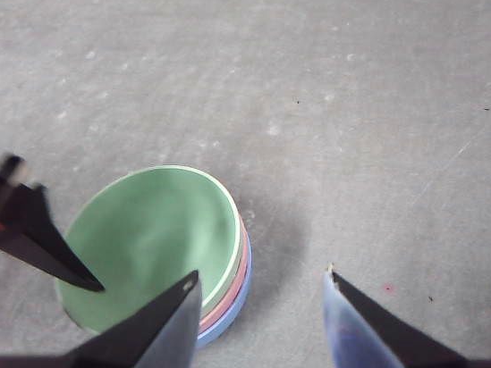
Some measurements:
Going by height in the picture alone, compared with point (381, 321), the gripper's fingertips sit higher.
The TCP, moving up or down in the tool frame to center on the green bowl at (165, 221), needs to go 8 cm down.
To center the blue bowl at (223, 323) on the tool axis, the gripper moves 3 cm left and 13 cm down.
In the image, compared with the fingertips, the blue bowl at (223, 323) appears lower.
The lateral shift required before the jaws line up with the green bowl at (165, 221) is 9 cm left.
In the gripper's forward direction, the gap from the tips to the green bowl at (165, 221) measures 23 cm.
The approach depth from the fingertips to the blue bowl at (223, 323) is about 15 cm.
